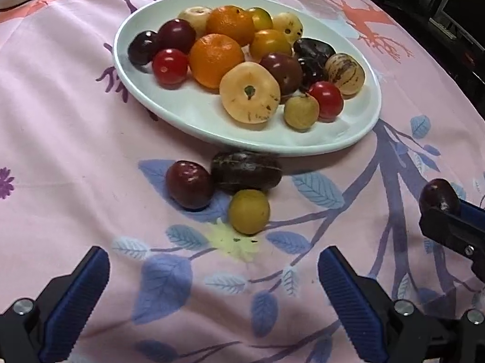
Question: In this wrist-camera shot, is the small yellow fruit at pixel (249, 211) to the right or the left of the white oval plate at pixel (360, 135)?
Answer: Left.

Question: I need the image direction: is the small yellow fruit at pixel (249, 211) up or down from the white oval plate at pixel (360, 135) in this shot?
Answer: Down.

Question: Give the horizontal direction the dark plum at pixel (439, 196) has to move in to be centred in the image.
Answer: Left.

Question: Is the red plum at pixel (188, 185) positioned on the right or on the left of the dark plum at pixel (439, 196), as seen in the image?
Answer: Left.

Question: The location of the white oval plate at pixel (360, 135): how do I move the dark oblong fruit at pixel (246, 171) there, using the camera's left/right, up/down and forward/back?
Answer: Right 0.091 m, up 0.027 m, forward 0.024 m.

Question: is the dark plum at pixel (439, 196) down or up from the white oval plate at pixel (360, 135) in the photo? one word answer
Answer: Down.

